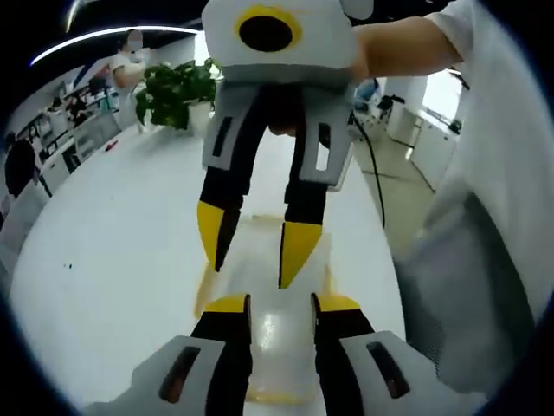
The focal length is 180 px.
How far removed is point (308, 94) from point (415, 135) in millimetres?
3875

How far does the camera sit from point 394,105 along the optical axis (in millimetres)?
2636

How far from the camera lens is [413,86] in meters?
2.523

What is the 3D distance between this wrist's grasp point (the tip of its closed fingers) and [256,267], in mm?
118

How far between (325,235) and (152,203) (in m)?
0.335

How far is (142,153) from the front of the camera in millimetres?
469

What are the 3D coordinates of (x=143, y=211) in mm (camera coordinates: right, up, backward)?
(-274, -6, -289)

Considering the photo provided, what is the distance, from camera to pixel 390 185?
1.904 meters

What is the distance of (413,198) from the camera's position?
176.2cm

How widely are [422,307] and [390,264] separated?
0.300 ft

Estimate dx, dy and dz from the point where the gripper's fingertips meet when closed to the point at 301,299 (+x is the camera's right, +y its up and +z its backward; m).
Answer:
(0.027, -0.061, -0.082)

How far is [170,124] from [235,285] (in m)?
0.568

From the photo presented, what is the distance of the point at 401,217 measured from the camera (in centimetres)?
154.3

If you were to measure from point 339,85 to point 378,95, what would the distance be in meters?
4.210

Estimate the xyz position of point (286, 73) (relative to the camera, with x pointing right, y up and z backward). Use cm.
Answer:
(0.3, 7.7, -8.4)

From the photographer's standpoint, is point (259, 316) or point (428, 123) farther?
point (428, 123)

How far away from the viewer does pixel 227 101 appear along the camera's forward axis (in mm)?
106

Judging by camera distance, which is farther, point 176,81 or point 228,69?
point 176,81

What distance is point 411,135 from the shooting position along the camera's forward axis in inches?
105.68

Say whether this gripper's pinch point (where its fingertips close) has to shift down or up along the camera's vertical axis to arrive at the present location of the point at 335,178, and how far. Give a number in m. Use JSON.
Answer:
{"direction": "up", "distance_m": 0.067}

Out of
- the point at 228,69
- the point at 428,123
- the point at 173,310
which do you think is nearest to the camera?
the point at 228,69

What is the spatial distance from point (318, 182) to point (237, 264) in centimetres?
18.0

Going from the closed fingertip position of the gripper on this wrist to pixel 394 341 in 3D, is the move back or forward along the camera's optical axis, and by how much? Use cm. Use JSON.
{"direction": "back", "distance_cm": 7.6}

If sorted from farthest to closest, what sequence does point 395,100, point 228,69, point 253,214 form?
point 395,100
point 253,214
point 228,69

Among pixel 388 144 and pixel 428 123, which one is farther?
pixel 388 144

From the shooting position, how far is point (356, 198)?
350 millimetres

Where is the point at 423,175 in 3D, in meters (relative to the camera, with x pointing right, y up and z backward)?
(2.146, 0.502, -2.132)
